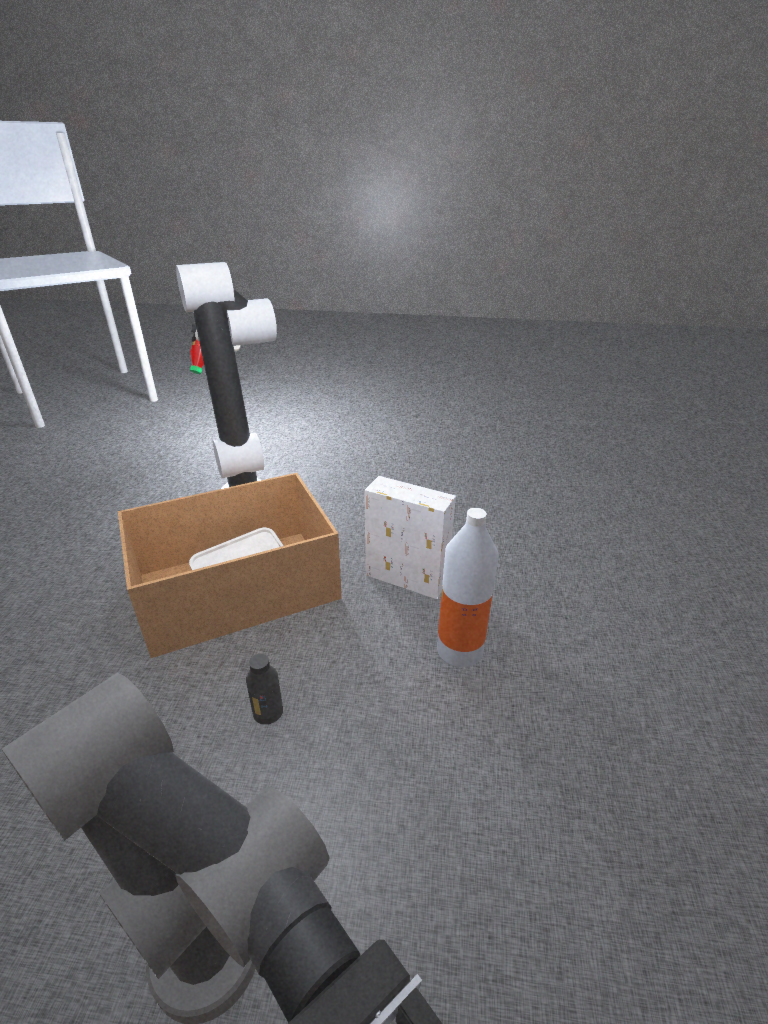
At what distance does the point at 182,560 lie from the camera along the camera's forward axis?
4.006ft

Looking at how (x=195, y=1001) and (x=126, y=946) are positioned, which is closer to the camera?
(x=195, y=1001)

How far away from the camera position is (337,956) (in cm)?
41.6

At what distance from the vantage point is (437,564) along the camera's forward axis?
1090 mm

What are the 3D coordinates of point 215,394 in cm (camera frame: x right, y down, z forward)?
(-40.1, -27.9, 128.8)

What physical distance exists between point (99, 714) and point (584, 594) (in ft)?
3.168

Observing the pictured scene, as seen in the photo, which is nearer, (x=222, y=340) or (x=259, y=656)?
(x=259, y=656)

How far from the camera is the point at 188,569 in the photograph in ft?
3.973

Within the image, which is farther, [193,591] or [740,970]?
[193,591]

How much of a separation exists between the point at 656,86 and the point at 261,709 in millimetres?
3031

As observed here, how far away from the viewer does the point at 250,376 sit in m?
2.236

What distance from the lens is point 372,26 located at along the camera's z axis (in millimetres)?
2418

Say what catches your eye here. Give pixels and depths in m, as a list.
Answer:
- bottle (264,690): 0.844 m

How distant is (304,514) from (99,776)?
0.829 metres

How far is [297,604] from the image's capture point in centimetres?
109.4

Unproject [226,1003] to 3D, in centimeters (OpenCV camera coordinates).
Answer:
(-17.0, 53.0, 58.4)

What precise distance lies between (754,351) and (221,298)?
252.1 centimetres

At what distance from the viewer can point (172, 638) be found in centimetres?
100.2
